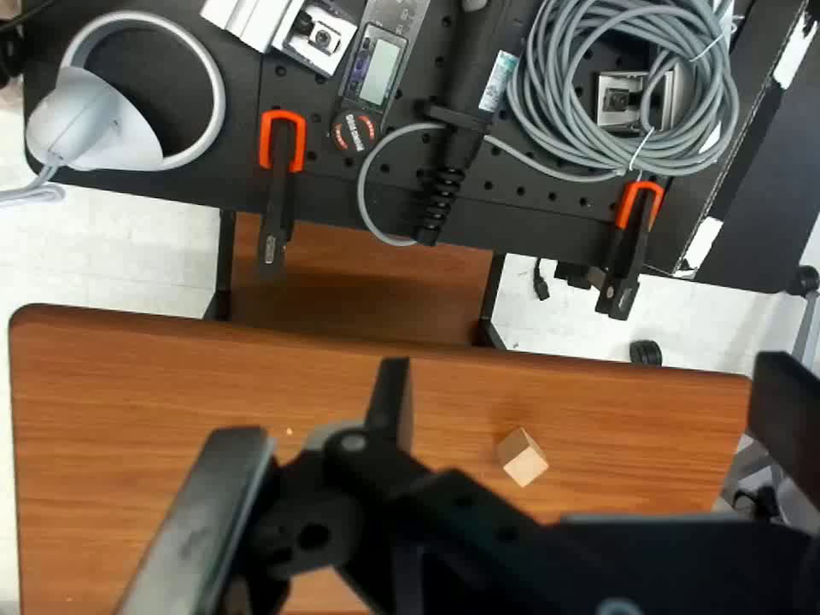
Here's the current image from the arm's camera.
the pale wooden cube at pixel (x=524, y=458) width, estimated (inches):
1.4
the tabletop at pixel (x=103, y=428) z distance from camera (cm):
46.5
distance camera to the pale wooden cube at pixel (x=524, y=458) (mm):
512
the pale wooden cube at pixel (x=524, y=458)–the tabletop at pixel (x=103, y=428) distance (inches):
12.6
